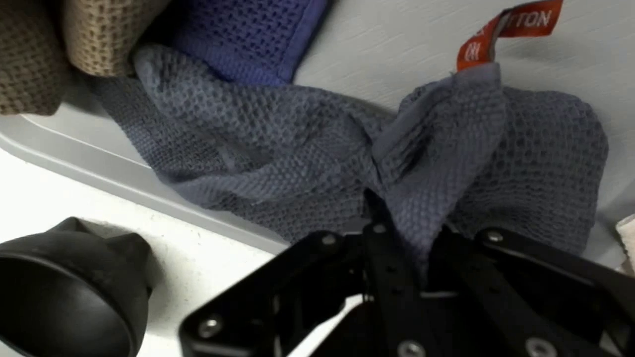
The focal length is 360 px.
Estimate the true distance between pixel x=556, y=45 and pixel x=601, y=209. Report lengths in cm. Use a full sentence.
The 3D distance between pixel x=556, y=45 and pixel x=601, y=209 comes to 10.0 cm.
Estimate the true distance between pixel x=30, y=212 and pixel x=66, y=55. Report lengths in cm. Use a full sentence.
The 3D distance between pixel x=30, y=212 and pixel x=66, y=55 comes to 17.9 cm.
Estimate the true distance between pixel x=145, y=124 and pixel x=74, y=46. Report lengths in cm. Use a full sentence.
The 3D distance between pixel x=145, y=124 and pixel x=74, y=46 comes to 5.8 cm.
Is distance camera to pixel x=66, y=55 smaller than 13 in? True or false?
true
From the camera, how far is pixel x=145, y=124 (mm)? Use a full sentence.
Seen from the camera, pixel x=145, y=124 lies at a depth of 213 mm.
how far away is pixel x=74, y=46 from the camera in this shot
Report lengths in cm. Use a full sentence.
In camera coordinates, pixel x=74, y=46 has a depth of 16.3 cm.
